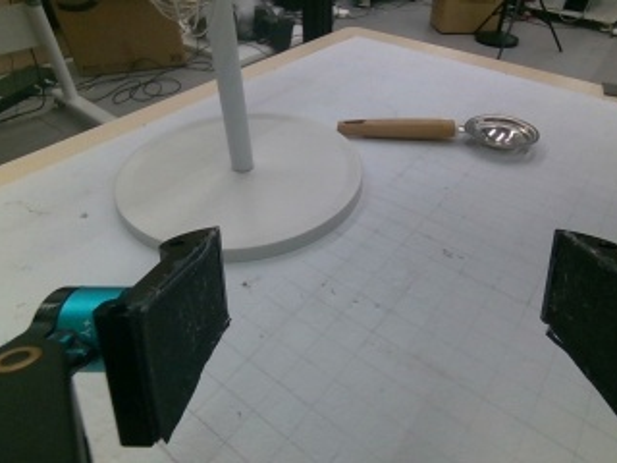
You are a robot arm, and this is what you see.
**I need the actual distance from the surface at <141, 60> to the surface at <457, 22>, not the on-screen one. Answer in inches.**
75.2 inches

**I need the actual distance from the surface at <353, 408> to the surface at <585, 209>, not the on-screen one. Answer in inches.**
10.4 inches

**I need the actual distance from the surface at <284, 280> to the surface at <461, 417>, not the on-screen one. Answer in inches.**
5.4 inches

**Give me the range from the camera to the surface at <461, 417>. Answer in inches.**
8.3 inches

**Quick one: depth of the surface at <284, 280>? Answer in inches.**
11.3 inches

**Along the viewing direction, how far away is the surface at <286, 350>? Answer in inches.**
9.7 inches

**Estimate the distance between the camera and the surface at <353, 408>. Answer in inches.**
8.6 inches

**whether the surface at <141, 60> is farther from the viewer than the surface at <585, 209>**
yes

